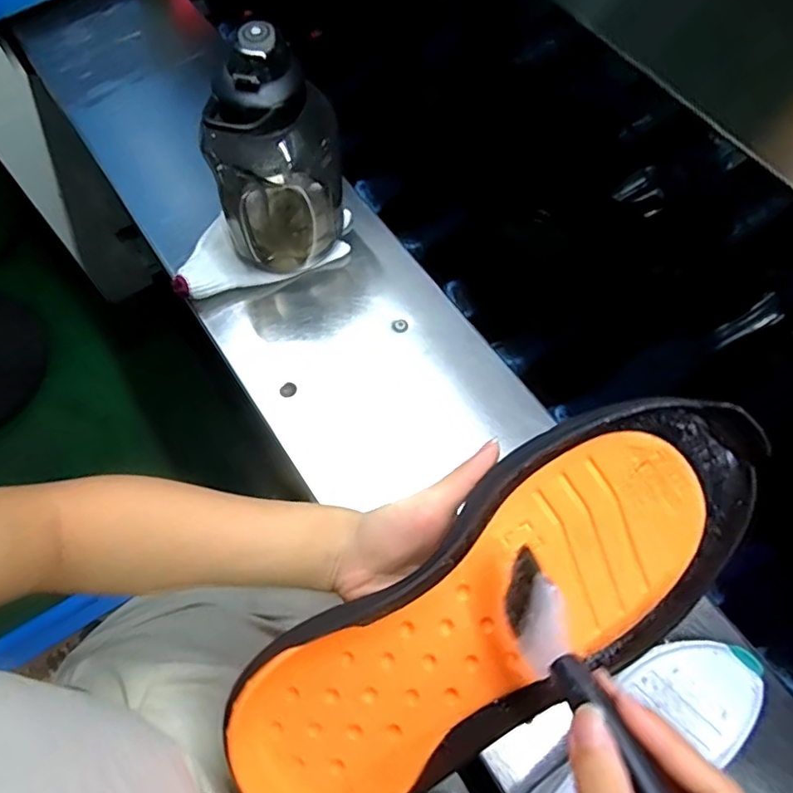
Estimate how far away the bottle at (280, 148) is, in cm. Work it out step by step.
Edges: (238, 26), (318, 261)
Actual size ~ 23.7 cm
Size in the image = sqrt((318 - 238)**2 + (261 - 26)**2) = 248 px
Focal length ~ 560 px
Depth = focal length * actual size / size in the image = 560 * 23.7 / 248 = 53.5 cm
